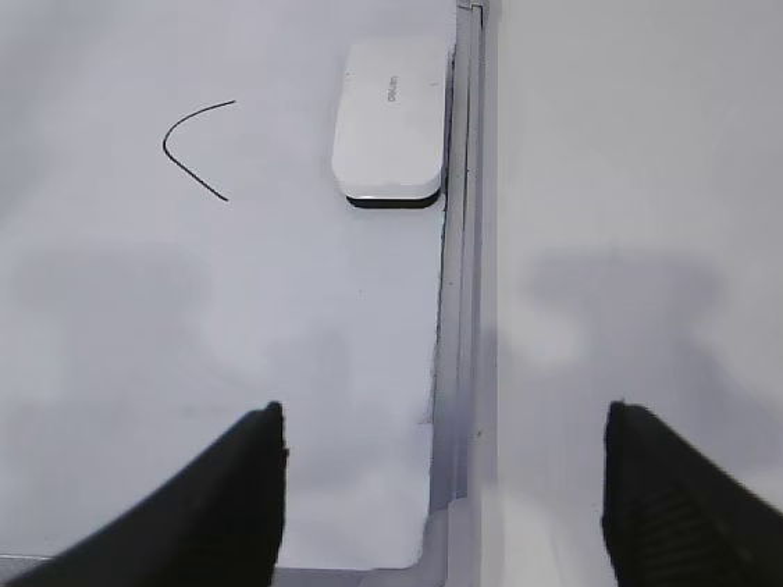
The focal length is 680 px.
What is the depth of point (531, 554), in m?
0.296
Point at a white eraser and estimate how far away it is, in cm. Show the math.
Location: (391, 117)
Opposite edges: (339, 119), (444, 124)
Size in pixels = √((444 - 339)² + (124 - 119)²) = 105 px
Physical size ≈ 6.2 cm
Distance = focal length · physical size / size in pixels = 680 · 6.2 / 105 = 40.2 cm
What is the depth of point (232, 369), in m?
0.342
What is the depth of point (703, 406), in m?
0.329
